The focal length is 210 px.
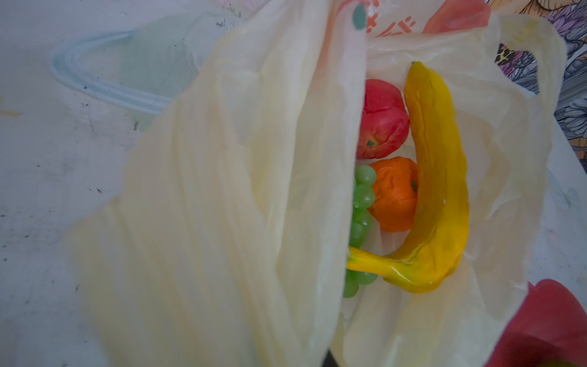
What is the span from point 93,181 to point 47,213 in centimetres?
2.8

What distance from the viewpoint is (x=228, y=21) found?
243mm

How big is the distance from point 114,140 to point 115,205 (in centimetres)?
4.9

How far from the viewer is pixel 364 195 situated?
158 millimetres

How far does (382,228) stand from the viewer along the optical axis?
184mm

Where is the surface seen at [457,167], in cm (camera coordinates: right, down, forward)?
(12.7, -0.6, 15.3)

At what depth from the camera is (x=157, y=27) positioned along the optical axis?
20.6 centimetres

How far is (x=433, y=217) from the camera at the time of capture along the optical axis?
0.142 meters

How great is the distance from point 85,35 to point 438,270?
0.317m

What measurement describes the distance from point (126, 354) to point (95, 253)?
0.194ft

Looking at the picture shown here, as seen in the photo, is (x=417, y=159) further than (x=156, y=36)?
No

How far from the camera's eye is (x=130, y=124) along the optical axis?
16.5 centimetres

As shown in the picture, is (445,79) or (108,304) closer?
(108,304)

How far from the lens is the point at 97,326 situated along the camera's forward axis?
12.0 centimetres

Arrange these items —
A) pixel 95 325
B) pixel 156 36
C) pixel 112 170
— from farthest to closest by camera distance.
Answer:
pixel 156 36, pixel 112 170, pixel 95 325

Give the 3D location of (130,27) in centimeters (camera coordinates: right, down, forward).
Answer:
(-14.8, -13.3, 19.5)

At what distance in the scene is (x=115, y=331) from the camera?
0.394 feet

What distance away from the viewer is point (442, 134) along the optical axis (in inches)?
6.32

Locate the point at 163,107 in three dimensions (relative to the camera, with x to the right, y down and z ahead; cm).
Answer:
(-10.7, -5.6, 17.9)

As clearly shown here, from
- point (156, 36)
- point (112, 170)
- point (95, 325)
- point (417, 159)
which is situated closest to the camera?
point (95, 325)

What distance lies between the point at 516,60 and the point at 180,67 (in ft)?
2.412

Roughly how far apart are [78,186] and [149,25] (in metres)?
0.159
